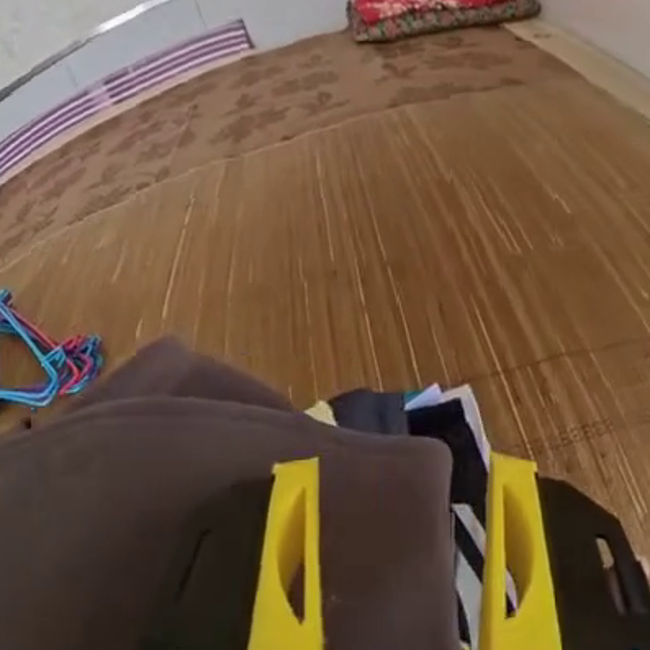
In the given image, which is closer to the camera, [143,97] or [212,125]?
[212,125]

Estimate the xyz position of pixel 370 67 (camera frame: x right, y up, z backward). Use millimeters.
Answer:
(102, 746, -1259)

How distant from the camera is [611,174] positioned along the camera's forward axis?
641mm

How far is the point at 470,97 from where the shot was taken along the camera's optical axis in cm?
95.5

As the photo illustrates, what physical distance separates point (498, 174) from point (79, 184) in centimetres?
124.1

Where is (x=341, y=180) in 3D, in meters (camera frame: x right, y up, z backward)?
(0.023, 0.257, -0.820)

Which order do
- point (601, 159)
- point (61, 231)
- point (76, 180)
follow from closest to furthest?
point (601, 159)
point (61, 231)
point (76, 180)

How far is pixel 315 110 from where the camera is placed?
1117 millimetres

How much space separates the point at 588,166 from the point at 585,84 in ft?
1.34

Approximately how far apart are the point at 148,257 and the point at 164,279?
104 mm

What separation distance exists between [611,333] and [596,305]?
44 millimetres

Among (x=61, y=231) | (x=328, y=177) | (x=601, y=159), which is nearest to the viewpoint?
(x=601, y=159)

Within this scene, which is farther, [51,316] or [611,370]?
[51,316]

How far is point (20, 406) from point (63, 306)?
0.23m

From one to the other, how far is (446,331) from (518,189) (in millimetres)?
309

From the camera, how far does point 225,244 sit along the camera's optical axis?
78.6 cm

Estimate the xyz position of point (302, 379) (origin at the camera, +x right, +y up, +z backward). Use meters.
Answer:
(-0.027, -0.061, -0.531)

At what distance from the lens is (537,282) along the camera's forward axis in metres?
0.53

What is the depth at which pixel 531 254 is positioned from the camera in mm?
563

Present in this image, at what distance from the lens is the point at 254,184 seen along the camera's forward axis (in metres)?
0.91

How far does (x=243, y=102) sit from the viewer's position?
4.400 ft

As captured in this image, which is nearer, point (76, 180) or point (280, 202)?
point (280, 202)

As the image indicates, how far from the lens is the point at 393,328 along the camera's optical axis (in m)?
0.54
